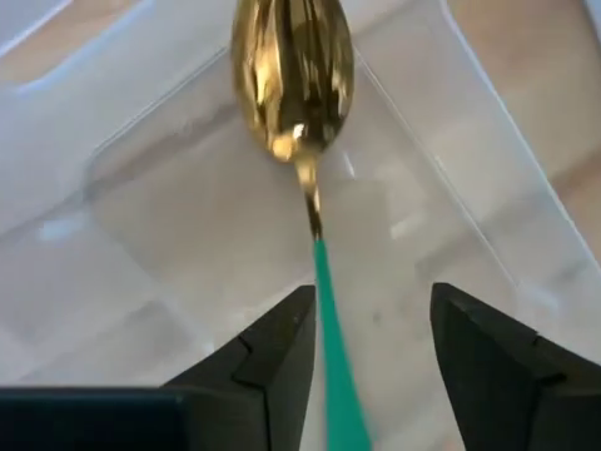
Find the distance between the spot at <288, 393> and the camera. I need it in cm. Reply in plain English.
The camera is separated from the spot at <288, 393> by 7.4 centimetres.
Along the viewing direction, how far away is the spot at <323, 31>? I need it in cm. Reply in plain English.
The range from the camera to the spot at <323, 31> is 12.2 centimetres.
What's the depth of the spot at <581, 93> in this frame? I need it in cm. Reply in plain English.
In this image, the depth of the spot at <581, 93> is roughly 16.7 centimetres.
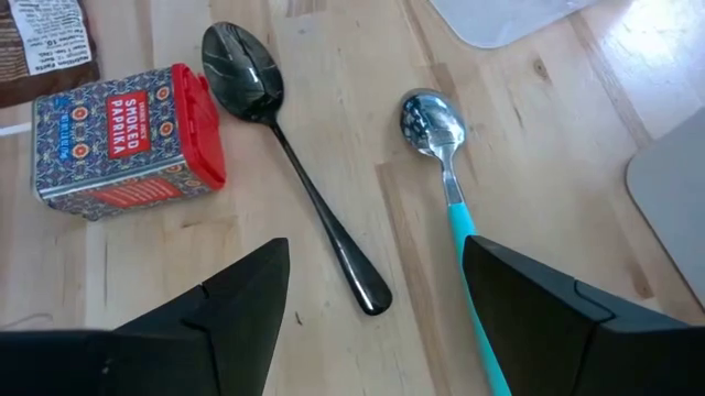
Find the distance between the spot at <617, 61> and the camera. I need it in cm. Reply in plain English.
The camera is separated from the spot at <617, 61> by 24.3 centimetres.
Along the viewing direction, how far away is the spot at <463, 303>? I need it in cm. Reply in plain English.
The range from the camera to the spot at <463, 303> is 19.6 centimetres.
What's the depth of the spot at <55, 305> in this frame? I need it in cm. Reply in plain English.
In this image, the depth of the spot at <55, 305> is roughly 19.9 centimetres.
